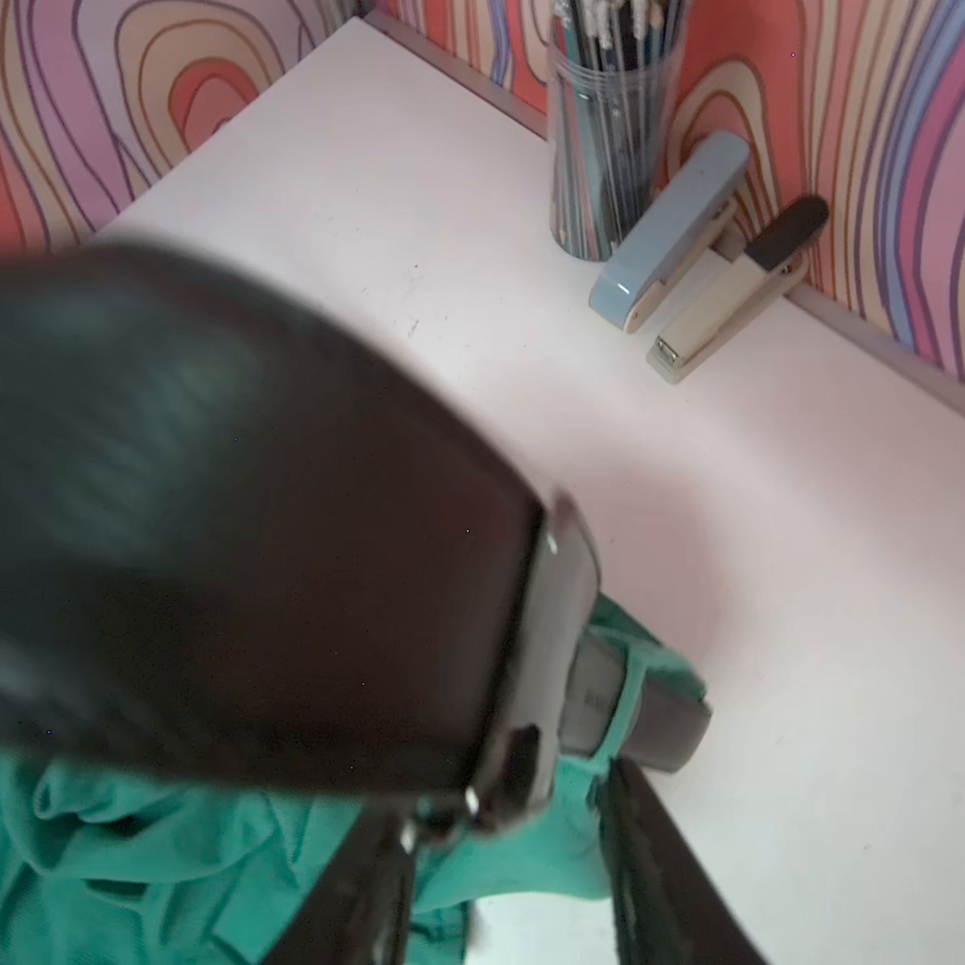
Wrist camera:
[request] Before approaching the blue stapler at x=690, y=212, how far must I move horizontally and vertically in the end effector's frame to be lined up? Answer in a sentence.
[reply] You'd move 0.125 meters right and 0.076 meters up.
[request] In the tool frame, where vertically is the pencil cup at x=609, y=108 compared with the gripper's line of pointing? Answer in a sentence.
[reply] You need 0.132 meters up.
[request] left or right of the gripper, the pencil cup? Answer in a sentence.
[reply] That's right.
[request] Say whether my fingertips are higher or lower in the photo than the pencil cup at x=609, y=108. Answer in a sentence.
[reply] The fingertips are lower in the photo.
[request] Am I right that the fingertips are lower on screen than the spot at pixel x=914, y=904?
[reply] No.
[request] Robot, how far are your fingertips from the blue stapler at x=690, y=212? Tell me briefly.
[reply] About 0.406 meters.
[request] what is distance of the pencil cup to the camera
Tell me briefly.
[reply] Roughly 0.341 meters.
